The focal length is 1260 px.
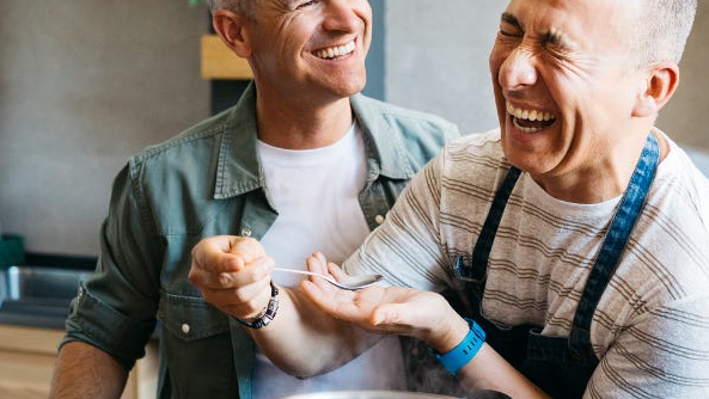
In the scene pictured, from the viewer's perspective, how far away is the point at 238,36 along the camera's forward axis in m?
1.99

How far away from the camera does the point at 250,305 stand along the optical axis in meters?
1.50

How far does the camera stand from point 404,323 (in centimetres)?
142

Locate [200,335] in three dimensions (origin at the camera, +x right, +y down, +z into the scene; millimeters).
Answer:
(-238, 210, 1948)

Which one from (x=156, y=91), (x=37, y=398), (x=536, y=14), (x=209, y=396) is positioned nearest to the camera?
(x=536, y=14)

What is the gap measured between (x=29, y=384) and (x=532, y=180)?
216 cm

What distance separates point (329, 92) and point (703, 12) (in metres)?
1.84

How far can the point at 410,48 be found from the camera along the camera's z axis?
3691 mm

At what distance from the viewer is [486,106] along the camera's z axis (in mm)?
3615

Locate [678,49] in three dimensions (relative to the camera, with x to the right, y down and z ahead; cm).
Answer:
(38, -18, 149)

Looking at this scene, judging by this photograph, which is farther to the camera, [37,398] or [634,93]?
[37,398]

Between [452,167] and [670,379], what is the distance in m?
0.43

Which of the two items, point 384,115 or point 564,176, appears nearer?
point 564,176

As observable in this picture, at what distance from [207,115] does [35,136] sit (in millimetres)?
688

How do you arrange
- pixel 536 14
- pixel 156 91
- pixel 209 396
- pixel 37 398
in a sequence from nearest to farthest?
pixel 536 14 < pixel 209 396 < pixel 37 398 < pixel 156 91

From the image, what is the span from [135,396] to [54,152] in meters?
1.19

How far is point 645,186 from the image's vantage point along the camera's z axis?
1471mm

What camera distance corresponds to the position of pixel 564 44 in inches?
55.4

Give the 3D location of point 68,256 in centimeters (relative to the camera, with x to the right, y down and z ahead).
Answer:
(-93, 19, 411)

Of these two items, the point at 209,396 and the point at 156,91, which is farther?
the point at 156,91

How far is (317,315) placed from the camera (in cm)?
165

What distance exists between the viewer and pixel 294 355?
5.43 feet

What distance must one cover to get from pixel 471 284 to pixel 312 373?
0.82 feet
